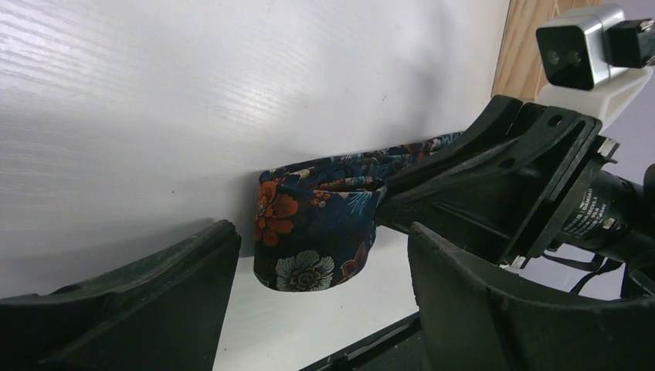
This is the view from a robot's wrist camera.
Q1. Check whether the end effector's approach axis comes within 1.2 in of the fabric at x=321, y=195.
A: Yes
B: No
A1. A

